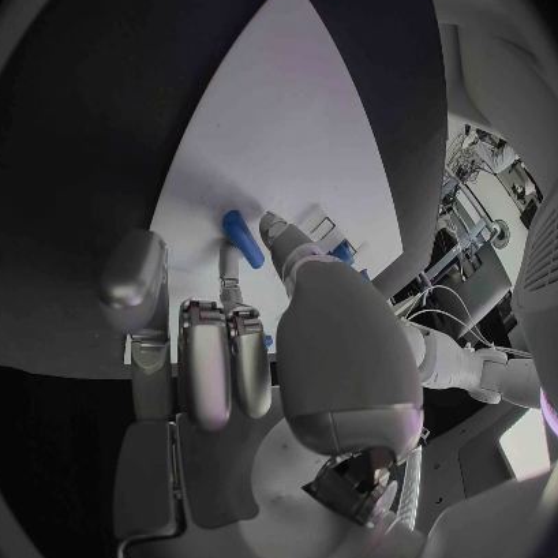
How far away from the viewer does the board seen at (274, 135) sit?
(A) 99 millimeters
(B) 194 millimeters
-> A
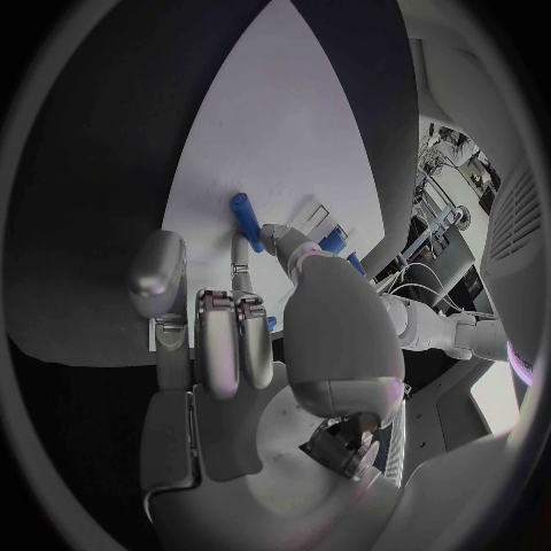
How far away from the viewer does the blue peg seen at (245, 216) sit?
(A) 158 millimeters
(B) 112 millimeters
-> B
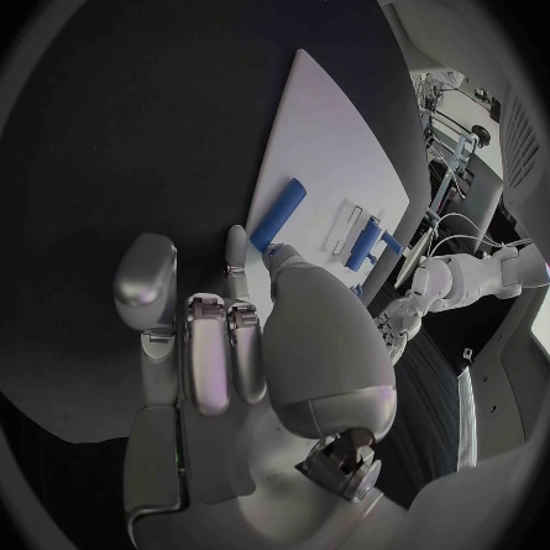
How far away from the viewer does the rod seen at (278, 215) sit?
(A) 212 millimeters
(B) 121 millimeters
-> B
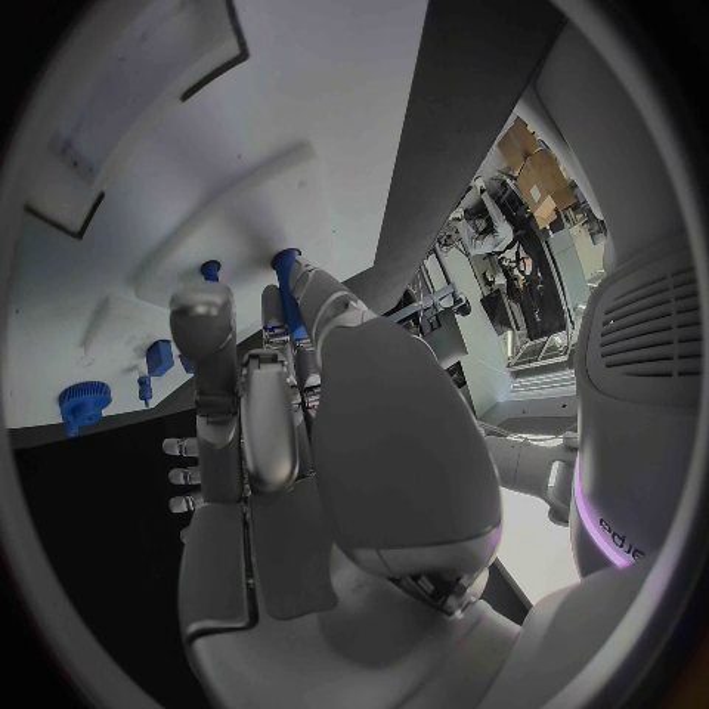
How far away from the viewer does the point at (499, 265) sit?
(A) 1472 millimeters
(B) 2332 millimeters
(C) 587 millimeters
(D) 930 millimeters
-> B
